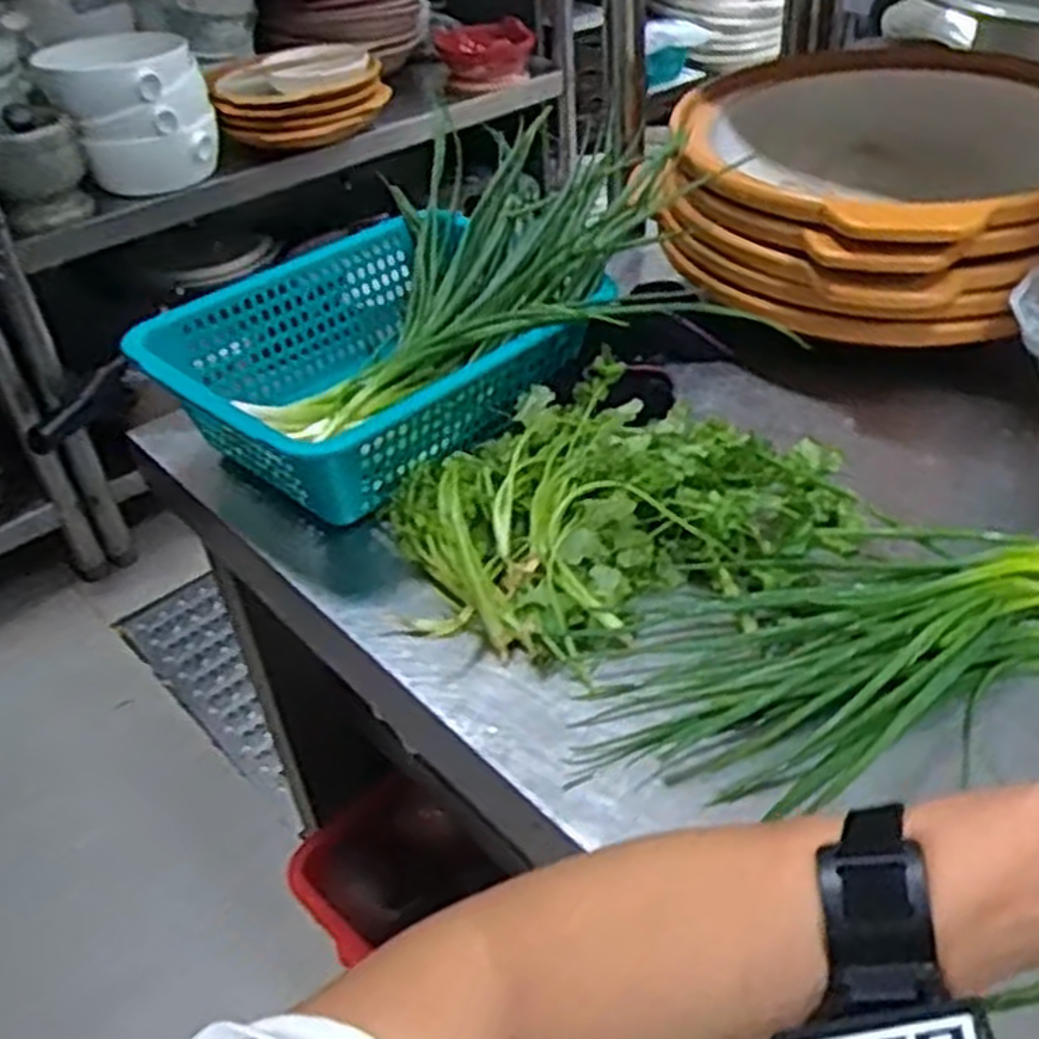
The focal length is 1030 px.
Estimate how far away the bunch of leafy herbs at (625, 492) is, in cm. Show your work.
Opposite edges: (410, 632), (826, 448)
True span ≈ 28.8 cm
Span in the image = √((826 - 410)² + (632 - 448)²) = 455 px
Distance from the camera = focal length × true span / span in the image = 1030 × 28.8 / 455 = 65.2 cm
